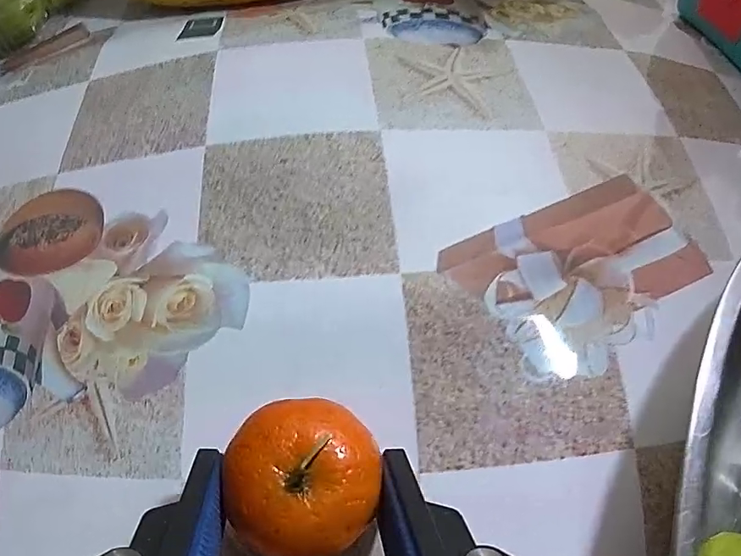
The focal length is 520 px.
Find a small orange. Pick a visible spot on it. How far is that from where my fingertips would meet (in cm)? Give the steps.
Where the fingertips would meet: pixel (299, 474), depth ≈ 12.9 cm
Small orange: pixel (300, 465), depth ≈ 10.2 cm
Ahead = object depth - fingertip depth = 10.2 - 12.9 = -2.7 cm
Right of the fingertips ≈ 0.0 cm
Down from the fingertips ≈ -0.9 cm
Distance = √(ahead² + right² + down²) = √((-2.7)² + 0.0² + (-0.9)²) = 2.8 cm
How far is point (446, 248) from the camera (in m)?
0.160
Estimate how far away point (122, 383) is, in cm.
15.6
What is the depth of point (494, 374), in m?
0.142
